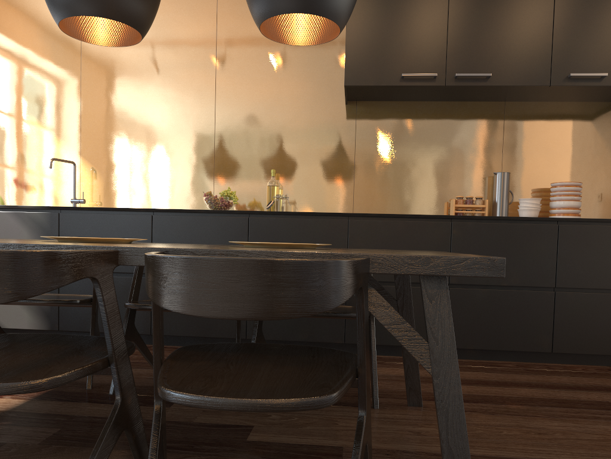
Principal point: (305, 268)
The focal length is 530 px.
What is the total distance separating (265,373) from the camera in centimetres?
122

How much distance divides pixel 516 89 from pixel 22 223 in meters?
3.39

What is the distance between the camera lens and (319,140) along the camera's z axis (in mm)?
3964

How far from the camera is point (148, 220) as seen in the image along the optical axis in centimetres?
339

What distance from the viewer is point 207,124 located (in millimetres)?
4038

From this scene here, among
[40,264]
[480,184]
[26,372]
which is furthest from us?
[480,184]

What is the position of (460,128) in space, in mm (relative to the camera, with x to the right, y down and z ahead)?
(1135, -1032, 3867)

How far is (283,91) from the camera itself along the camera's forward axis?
397 centimetres

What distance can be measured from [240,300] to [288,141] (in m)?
3.18

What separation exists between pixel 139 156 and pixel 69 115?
652mm

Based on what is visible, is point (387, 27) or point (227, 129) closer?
point (387, 27)

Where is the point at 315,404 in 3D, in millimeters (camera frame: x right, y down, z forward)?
(21, 269, 1053)

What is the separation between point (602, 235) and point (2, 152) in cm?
438

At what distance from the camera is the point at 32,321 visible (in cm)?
350

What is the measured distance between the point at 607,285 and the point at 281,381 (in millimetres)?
2726

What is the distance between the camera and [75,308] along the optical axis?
3.47 m

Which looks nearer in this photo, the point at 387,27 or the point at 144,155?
the point at 387,27

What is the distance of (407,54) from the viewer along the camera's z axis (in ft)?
11.2

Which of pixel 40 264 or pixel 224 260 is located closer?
pixel 224 260

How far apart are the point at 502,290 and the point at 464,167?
110cm

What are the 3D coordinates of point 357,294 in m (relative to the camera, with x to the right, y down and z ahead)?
(0.12, 0.06, 1.18)

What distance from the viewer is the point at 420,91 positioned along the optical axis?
364 centimetres

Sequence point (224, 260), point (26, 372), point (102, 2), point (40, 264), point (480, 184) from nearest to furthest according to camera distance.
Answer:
point (224, 260) → point (40, 264) → point (26, 372) → point (102, 2) → point (480, 184)
